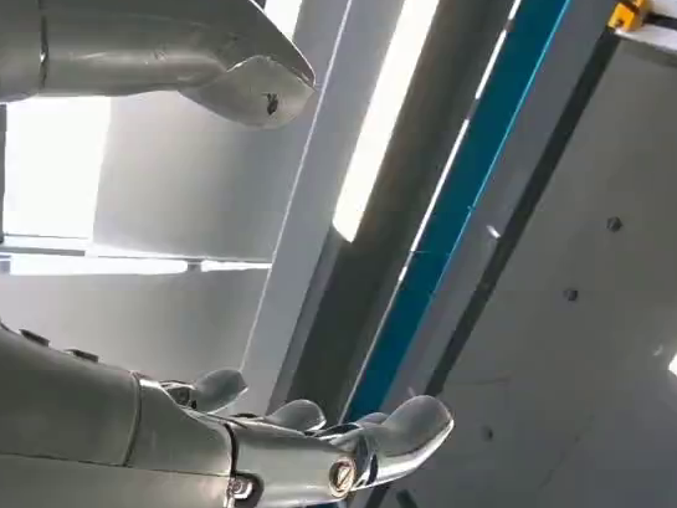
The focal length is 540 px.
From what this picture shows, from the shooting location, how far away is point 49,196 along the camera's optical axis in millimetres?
2663

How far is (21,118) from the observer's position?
8.072 ft

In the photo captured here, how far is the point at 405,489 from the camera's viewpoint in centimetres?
328.6

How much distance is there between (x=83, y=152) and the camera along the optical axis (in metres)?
2.626

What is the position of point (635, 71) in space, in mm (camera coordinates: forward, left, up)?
(2143, -1149, 710)

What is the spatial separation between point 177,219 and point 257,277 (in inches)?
24.42

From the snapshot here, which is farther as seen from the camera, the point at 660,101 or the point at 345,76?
the point at 345,76

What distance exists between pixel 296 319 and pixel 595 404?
1834 mm

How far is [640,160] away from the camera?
2.128 m

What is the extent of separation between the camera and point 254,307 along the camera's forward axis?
332.5cm

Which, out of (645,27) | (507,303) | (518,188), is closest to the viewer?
(645,27)

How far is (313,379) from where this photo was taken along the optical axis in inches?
141.96

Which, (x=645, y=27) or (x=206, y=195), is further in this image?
(x=206, y=195)

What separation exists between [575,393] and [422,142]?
1.459 metres

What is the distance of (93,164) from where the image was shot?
2.671 metres

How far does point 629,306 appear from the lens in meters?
2.157

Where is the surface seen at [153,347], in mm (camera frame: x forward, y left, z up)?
(3189, 1124, -565)

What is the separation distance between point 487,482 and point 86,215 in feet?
8.180

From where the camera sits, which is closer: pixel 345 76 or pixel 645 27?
pixel 645 27

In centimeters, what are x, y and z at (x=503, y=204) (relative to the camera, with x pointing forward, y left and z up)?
(194.2, -58.1, 17.6)

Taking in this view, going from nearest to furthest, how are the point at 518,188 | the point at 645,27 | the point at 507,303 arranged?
the point at 645,27 → the point at 518,188 → the point at 507,303

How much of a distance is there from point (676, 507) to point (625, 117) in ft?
4.822

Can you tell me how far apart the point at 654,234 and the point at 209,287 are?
224.1cm
